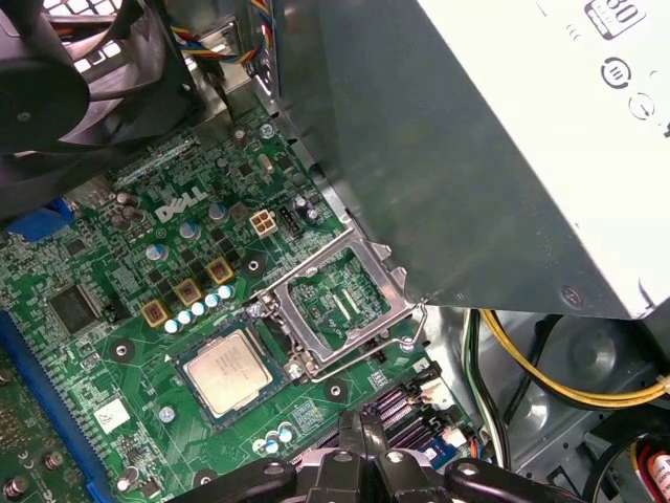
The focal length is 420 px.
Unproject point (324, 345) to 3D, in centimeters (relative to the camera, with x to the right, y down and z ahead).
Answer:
(-0.5, 4.3, 20.0)

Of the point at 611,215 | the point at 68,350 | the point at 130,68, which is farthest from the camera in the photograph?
the point at 68,350

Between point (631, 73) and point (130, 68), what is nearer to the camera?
point (631, 73)

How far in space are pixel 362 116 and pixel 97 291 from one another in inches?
6.09

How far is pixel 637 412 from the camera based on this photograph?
0.215m

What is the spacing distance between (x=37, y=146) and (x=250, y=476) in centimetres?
11.4

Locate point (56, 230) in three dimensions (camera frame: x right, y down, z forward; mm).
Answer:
(-136, -13, 200)

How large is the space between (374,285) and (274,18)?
0.419 ft

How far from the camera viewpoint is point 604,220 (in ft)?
0.255

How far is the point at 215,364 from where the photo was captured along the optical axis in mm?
197

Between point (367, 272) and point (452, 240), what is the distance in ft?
0.292

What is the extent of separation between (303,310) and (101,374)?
102 millimetres

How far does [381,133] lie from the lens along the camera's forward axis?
0.129 m

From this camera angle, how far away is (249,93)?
0.203m

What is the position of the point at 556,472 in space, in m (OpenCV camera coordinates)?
(0.119, 0.116, 0.221)

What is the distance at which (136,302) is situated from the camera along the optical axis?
0.203 metres

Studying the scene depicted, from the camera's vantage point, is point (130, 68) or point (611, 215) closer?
point (611, 215)

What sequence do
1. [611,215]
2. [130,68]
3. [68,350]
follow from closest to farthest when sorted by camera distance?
[611,215] → [130,68] → [68,350]

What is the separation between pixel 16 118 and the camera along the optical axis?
11.1 cm

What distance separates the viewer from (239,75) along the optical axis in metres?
0.190

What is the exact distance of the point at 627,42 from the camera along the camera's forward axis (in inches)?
3.22

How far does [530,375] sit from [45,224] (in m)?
0.234

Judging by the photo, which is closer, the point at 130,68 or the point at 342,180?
the point at 130,68
